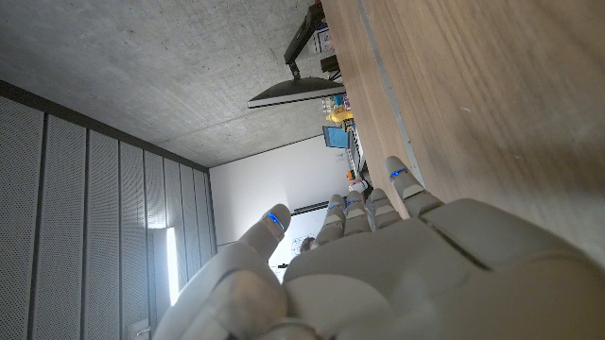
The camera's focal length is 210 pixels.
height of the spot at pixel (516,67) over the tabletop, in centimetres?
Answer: around 0.0 cm
